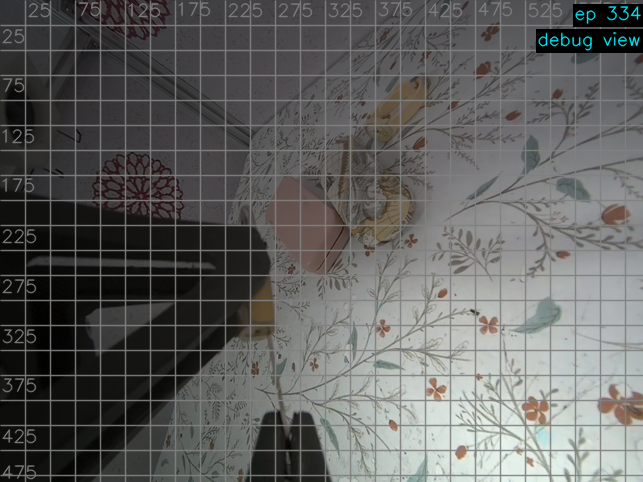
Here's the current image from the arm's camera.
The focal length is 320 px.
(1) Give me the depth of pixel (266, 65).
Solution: 619 millimeters
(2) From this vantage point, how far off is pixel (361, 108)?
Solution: 432 millimeters
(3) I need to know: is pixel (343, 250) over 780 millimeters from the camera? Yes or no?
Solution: no
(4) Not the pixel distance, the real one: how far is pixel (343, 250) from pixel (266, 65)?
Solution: 439 millimeters
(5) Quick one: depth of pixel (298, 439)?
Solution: 78 millimeters
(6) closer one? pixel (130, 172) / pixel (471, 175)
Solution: pixel (471, 175)
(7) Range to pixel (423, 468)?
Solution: 216 millimeters
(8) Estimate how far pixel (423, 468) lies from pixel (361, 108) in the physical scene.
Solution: 372 millimeters
